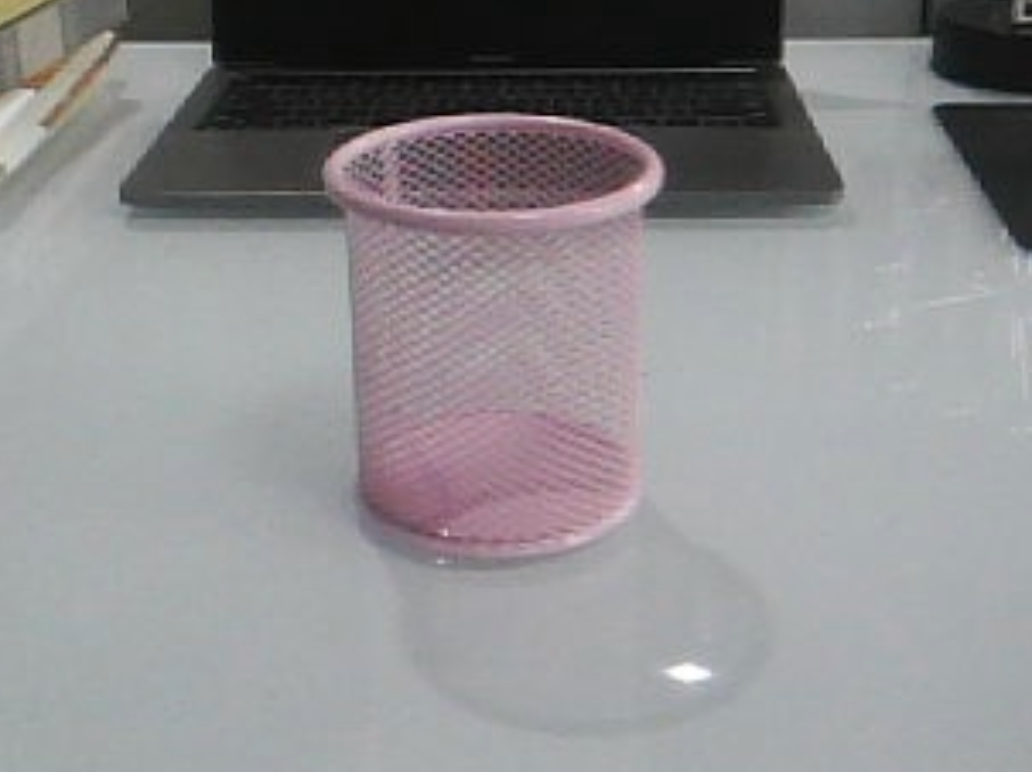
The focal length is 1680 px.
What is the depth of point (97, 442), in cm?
52.3
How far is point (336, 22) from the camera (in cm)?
87.9
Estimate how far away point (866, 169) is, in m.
0.766
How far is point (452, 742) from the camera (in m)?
0.385
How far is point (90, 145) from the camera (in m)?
0.817
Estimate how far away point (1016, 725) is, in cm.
38.8
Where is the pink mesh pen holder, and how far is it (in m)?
(497, 251), 0.413 m
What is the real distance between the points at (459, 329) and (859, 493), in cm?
13.7
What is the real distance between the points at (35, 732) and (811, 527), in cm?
21.3
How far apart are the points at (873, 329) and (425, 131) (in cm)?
19.8
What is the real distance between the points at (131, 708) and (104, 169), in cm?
43.9
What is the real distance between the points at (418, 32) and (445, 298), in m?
0.492
